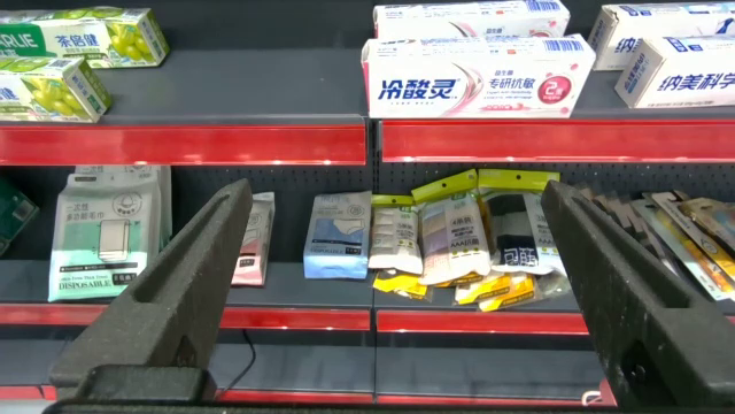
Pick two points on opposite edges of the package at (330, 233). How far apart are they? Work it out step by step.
Actual size ~ 11.7 cm
Endpoints: (308, 233), (369, 235)
Apparent size = sqrt((369 - 308)**2 + (235 - 233)**2) = 61 px
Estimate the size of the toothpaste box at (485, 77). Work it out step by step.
Actual size ~ 18.8 cm
Endpoints: (366, 80), (587, 75)
Apparent size = sqrt((587 - 366)**2 + (80 - 75)**2) = 221 px
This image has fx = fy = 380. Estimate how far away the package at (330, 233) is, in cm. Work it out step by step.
Distance from the camera = focal length * actual size / apparent size = 380 * 11.7 / 61 = 72.9 cm
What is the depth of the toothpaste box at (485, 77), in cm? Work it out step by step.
Distance from the camera = focal length * actual size / apparent size = 380 * 18.8 / 221 = 32.3 cm
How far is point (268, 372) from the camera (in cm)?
100.1
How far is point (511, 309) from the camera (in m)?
0.681
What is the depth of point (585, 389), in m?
0.931
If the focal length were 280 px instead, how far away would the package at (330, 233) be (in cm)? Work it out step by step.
Distance from the camera = focal length * actual size / apparent size = 280 * 11.7 / 61 = 53.7 cm
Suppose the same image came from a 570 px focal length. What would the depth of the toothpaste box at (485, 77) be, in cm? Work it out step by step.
Distance from the camera = focal length * actual size / apparent size = 570 * 18.8 / 221 = 48.5 cm
